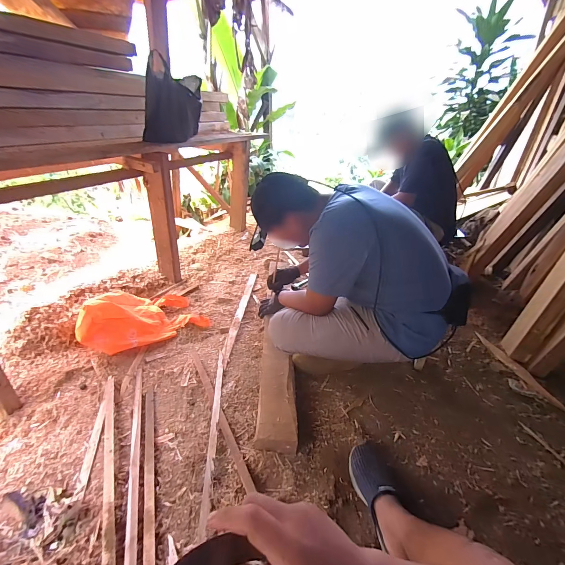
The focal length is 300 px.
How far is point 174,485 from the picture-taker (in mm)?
785

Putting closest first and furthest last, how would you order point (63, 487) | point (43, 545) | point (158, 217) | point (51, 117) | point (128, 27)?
1. point (43, 545)
2. point (63, 487)
3. point (51, 117)
4. point (158, 217)
5. point (128, 27)

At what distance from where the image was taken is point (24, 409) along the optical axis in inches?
37.80

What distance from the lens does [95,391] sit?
3.394 ft

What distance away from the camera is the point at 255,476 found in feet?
2.672

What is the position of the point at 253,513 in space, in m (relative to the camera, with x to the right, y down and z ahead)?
(-0.024, 0.191, 0.245)

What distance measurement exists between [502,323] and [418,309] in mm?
735

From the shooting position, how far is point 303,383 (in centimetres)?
109.8

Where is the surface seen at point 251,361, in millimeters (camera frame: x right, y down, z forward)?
(-125, 316, 1190)

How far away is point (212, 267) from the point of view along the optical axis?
189.0cm

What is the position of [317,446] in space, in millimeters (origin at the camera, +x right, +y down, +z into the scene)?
(104, 491, 885)

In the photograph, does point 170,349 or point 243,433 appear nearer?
point 243,433

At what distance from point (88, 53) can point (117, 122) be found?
0.320 metres

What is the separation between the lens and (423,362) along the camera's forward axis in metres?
1.175

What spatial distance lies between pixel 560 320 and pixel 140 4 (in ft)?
8.816

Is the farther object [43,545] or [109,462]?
[109,462]

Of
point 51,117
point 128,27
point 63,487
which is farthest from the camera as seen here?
point 128,27

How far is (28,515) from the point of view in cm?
71.2

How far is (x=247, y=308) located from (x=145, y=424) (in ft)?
2.288

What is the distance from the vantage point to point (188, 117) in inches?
53.20

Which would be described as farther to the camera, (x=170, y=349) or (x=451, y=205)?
(x=451, y=205)

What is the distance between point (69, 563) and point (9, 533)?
0.591ft

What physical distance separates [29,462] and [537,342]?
5.718 feet
